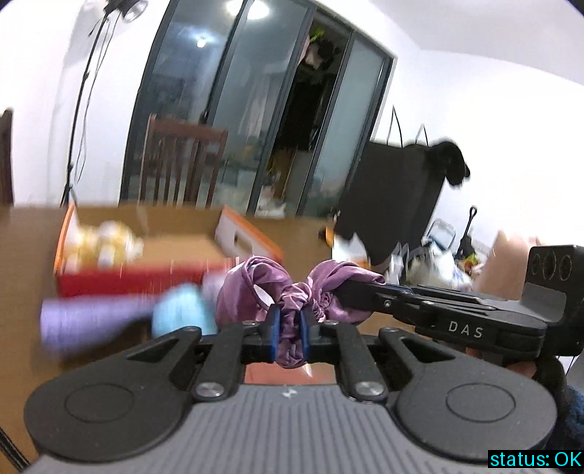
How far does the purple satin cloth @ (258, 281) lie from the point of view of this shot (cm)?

Somewhere near 15 centimetres.

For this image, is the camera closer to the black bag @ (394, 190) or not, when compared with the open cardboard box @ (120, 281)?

No

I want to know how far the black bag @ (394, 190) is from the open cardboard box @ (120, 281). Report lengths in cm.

Looks like 64 centimetres.

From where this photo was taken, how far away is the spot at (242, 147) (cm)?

Depth: 220 centimetres.

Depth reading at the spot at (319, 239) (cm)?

Close to 79 centimetres.

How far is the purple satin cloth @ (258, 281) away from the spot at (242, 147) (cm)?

My estimate is 225 centimetres.

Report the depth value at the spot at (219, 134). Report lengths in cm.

It's 121 centimetres away.

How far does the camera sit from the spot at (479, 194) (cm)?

The camera is 215 centimetres from the spot at (479, 194).

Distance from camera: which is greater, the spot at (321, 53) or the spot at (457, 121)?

The spot at (321, 53), by depth.

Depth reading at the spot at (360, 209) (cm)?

Maybe 79 centimetres.

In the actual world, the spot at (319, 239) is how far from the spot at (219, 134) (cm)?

It comes to 79 centimetres.

